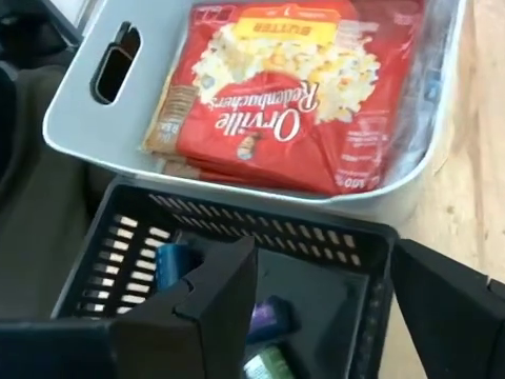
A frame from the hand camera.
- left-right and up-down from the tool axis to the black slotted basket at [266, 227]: left by 0.022 metres; down by 0.020 metres
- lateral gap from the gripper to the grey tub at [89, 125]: left by 0.128 metres
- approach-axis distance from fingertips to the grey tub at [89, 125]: 0.102 metres
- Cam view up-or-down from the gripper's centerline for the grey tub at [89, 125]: up
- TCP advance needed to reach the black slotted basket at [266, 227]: 0.054 metres
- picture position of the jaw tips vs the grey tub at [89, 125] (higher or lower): lower
